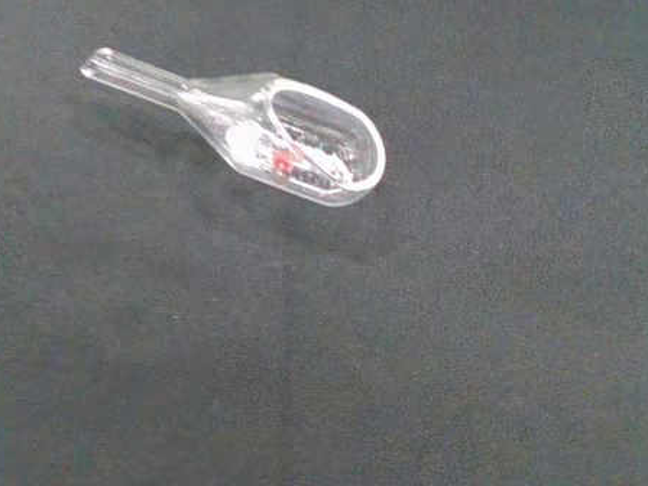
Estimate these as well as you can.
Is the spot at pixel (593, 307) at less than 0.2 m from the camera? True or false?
False
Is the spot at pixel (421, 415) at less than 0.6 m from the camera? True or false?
True
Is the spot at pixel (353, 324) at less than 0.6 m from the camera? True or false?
True
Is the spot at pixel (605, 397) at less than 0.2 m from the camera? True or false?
False
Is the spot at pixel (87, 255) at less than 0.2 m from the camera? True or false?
False
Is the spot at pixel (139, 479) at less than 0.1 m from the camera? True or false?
False
